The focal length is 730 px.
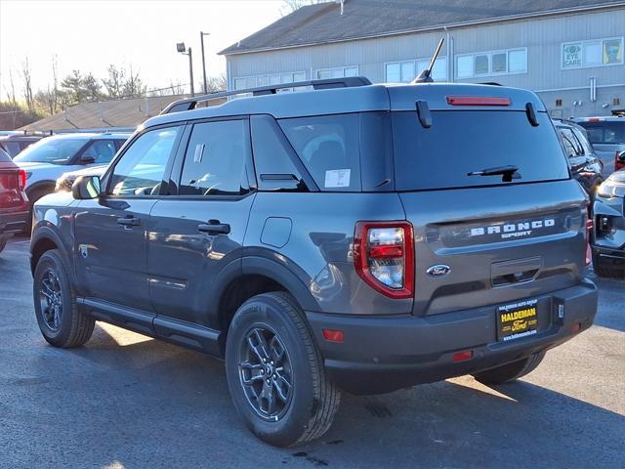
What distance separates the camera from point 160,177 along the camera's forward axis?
5035 millimetres

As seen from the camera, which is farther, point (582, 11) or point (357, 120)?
point (582, 11)

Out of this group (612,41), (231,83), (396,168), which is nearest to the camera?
(396,168)

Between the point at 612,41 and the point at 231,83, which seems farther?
the point at 231,83

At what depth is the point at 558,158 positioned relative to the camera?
174 inches

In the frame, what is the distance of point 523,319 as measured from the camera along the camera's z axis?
155 inches

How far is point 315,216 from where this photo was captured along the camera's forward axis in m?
3.76

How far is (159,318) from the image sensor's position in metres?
4.95

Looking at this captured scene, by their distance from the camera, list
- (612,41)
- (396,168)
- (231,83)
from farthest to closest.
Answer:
(231,83)
(612,41)
(396,168)

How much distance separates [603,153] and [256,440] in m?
15.2

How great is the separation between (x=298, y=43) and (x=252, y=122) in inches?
1365

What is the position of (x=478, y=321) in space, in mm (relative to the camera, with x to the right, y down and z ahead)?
(845, 446, 3705)

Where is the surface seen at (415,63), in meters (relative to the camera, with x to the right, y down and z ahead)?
(4.94, -8.16, 34.78)

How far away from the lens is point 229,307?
4477 mm

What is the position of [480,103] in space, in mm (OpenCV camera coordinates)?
(953, -743, 4109)

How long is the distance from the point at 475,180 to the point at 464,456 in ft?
4.94

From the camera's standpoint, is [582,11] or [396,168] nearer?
[396,168]

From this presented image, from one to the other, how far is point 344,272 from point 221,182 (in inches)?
51.2

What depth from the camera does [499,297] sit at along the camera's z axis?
3.84 metres

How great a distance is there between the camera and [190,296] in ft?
15.1

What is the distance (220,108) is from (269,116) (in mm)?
515

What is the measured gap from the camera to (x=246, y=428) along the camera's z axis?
440 centimetres

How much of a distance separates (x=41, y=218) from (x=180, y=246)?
2.21 m
